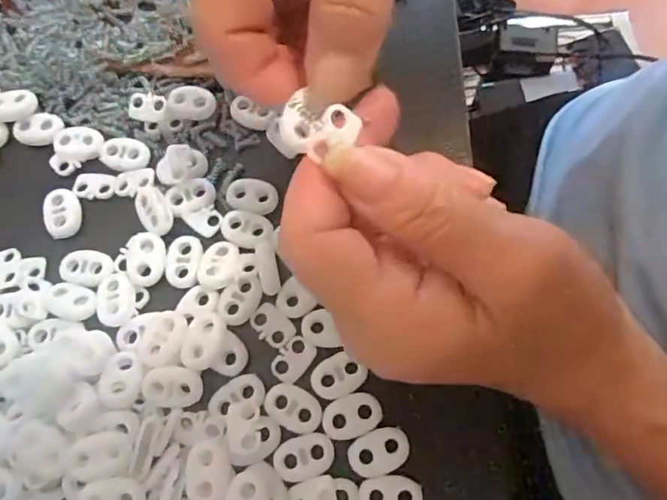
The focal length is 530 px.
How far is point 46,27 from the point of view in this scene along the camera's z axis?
0.258 m

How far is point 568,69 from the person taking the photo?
27.64 inches

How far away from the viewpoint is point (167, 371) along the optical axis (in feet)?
0.658

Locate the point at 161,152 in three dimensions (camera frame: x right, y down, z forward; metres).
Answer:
(-0.079, -0.045, 0.243)

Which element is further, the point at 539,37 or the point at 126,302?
the point at 539,37

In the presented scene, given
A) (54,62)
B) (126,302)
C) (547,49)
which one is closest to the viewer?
(126,302)

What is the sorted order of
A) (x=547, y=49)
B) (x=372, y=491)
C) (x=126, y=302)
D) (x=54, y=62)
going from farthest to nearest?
(x=547, y=49), (x=54, y=62), (x=126, y=302), (x=372, y=491)

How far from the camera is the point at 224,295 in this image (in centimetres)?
21.5

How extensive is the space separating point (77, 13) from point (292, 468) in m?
0.238

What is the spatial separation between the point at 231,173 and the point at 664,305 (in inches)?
8.28

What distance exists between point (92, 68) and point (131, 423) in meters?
0.163

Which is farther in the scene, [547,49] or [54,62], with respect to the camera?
[547,49]

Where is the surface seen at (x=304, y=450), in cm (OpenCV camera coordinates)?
(-1.1, 7.4, 19.5)

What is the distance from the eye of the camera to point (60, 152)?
0.243 m

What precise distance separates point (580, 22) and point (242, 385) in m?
0.804

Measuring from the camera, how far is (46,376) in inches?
7.55

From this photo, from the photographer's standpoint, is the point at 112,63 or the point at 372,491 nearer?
the point at 372,491

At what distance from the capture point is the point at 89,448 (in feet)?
0.615

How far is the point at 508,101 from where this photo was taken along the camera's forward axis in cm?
69.5

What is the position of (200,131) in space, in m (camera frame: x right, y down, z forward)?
(-0.061, -0.055, 0.244)

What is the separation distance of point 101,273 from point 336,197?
125mm

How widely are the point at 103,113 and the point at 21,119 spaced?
1.46 inches

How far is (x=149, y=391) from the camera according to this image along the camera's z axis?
0.199 metres
